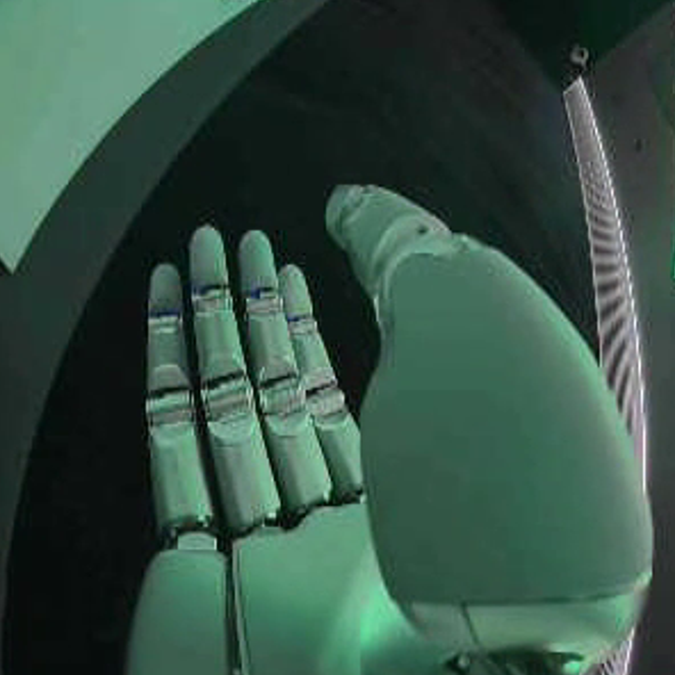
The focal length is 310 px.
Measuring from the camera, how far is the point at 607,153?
1535 mm

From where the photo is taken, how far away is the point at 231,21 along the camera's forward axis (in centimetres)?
22.5

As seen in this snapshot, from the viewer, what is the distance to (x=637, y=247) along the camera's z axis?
125.6cm

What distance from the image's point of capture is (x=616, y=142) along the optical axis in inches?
57.06

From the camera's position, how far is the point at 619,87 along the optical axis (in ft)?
4.632

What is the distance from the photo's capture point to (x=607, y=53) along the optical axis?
150.4 cm

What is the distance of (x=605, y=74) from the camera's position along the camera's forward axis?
1545 millimetres
